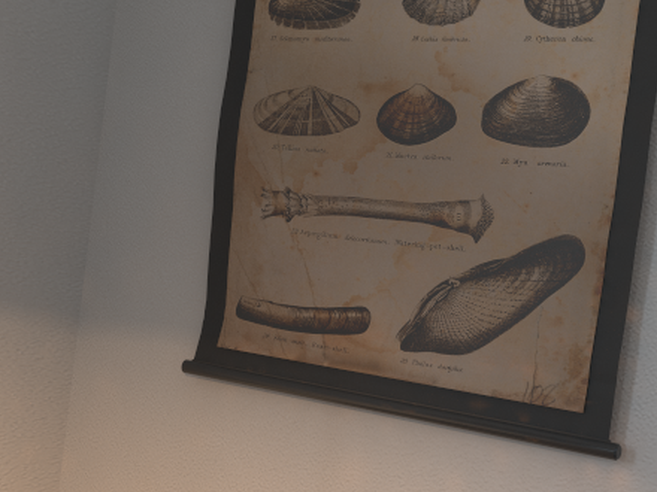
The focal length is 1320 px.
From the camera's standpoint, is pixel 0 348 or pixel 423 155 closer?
pixel 423 155

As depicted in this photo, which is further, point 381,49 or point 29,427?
point 29,427

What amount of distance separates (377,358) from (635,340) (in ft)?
1.32

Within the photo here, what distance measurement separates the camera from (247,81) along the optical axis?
2.24 m

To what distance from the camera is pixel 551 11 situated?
1935 millimetres

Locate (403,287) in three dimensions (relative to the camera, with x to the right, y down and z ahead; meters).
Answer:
(0.12, 0.06, 2.04)

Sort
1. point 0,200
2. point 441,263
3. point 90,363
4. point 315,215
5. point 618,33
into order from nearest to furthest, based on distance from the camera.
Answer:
point 618,33, point 441,263, point 315,215, point 0,200, point 90,363

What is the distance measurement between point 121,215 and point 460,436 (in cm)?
80

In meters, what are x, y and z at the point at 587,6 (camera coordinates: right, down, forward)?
(0.36, -0.33, 1.91)

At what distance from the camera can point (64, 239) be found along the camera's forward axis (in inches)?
95.7

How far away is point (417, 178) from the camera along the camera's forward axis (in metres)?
2.04

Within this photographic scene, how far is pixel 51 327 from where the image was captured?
7.94 feet

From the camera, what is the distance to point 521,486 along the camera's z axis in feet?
6.37

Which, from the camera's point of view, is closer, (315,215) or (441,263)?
(441,263)

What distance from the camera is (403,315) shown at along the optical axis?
204cm

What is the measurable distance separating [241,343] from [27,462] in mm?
507

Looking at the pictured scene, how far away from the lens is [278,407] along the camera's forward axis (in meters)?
2.20

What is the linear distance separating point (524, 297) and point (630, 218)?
0.62 feet

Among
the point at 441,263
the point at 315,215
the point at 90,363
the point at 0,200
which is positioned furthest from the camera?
the point at 90,363

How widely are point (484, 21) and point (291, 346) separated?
1.96 feet

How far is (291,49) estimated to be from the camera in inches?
86.4

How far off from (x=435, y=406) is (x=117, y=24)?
0.99 meters

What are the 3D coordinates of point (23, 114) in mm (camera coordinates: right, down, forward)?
(-537, -232, 2320)
